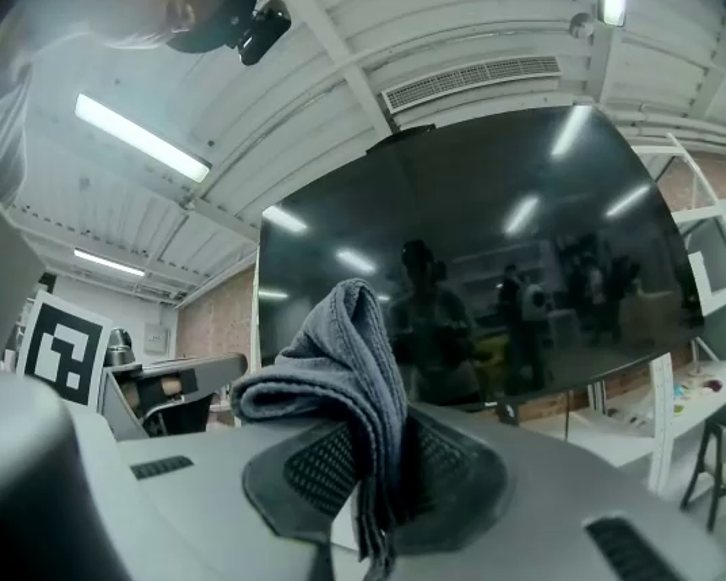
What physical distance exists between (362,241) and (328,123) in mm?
1603

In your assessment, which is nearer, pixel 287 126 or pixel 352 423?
pixel 352 423

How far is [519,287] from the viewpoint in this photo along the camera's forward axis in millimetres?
335

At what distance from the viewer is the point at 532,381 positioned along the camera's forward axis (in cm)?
29.3

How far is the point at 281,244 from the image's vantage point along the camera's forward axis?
65.1 centimetres

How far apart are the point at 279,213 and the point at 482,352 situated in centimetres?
74.9

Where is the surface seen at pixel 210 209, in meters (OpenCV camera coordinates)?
(-1.768, -0.954, 2.037)

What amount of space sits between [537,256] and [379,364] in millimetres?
426

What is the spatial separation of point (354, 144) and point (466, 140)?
156.4 cm

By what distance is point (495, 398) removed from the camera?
320 millimetres

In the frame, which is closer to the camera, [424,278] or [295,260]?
[424,278]

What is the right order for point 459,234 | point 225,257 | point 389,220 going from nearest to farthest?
point 459,234
point 389,220
point 225,257

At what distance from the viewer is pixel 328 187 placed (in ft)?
2.000

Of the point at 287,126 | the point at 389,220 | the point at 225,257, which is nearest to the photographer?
the point at 389,220

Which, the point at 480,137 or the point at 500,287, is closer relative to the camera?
the point at 500,287

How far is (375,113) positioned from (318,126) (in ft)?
1.747

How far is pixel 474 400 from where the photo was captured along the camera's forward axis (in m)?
0.335

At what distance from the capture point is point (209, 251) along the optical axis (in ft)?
9.584

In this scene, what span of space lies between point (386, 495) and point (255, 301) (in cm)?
146.3

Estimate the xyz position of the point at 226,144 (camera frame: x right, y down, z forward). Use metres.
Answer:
(-1.204, -1.288, 1.435)

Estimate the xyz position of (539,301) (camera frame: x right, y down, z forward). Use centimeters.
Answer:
(33.6, 1.6, 31.3)

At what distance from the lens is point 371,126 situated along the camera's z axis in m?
1.500

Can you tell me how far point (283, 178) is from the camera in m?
1.935
